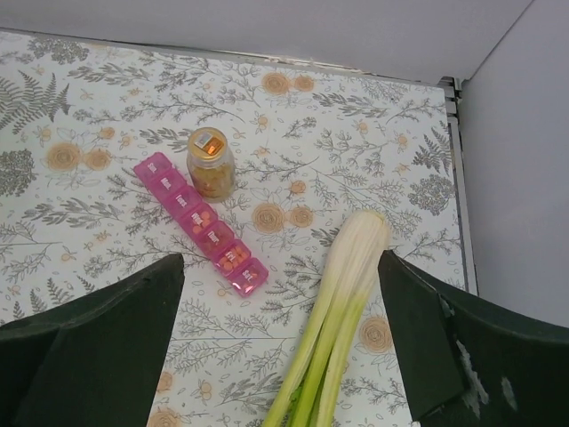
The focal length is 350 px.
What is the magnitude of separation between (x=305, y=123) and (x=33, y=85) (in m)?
0.361

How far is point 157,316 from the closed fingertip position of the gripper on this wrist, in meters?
0.054

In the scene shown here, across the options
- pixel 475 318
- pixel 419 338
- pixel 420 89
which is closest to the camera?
pixel 475 318

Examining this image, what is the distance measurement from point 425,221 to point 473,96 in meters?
0.221

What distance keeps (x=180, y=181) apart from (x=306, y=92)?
0.732 ft

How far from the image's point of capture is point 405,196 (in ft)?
1.488

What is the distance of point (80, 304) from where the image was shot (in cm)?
9.1

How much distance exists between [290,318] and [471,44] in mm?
440

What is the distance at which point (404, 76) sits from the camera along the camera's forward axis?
0.543 m

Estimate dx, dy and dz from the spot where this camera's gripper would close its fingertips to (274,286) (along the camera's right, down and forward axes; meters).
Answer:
(-0.011, 0.059, 0.247)

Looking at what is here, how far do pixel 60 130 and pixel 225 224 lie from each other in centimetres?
24.9

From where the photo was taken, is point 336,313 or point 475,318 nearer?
point 475,318

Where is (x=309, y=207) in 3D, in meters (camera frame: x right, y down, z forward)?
(0.031, -0.012, 0.434)

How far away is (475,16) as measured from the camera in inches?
17.23

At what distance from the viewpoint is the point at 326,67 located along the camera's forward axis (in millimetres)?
514

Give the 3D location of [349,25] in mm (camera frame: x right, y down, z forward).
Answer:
(87, -256, 463)

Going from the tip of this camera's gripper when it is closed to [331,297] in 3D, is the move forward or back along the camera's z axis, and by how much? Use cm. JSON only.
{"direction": "forward", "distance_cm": 21.8}

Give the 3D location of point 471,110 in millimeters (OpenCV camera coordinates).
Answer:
(276, -157, 511)

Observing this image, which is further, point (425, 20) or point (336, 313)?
point (425, 20)

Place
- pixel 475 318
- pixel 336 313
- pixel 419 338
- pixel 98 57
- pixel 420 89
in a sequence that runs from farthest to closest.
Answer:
pixel 420 89
pixel 98 57
pixel 336 313
pixel 419 338
pixel 475 318

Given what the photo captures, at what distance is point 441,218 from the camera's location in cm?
44.8

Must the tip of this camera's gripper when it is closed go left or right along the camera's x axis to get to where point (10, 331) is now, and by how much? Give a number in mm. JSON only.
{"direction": "left", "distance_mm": 53}

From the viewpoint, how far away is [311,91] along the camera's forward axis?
1.625 feet

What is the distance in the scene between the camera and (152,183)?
15.86 inches

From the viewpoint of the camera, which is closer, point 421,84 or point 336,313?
point 336,313

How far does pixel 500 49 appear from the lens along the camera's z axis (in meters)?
0.468

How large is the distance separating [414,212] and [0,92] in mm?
554
